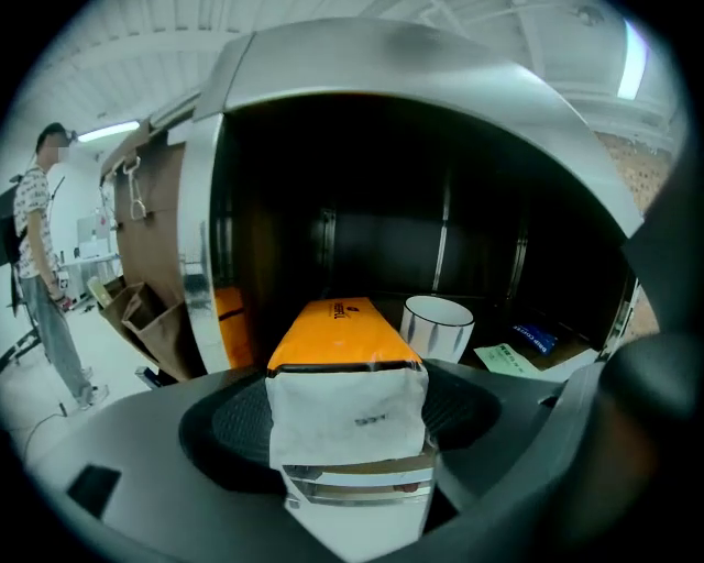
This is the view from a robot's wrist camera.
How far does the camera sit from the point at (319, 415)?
around 62 mm
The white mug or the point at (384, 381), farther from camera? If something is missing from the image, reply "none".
the white mug
